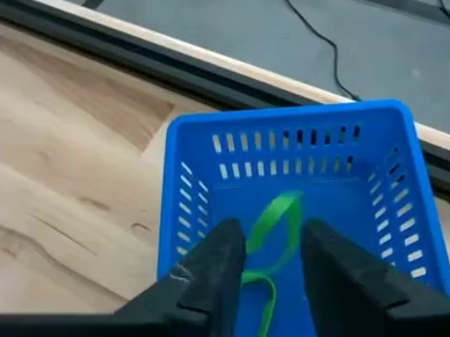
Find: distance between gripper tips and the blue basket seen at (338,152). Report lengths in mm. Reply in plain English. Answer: The gap between the jaw tips and the blue basket seen at (338,152) is about 101 millimeters.
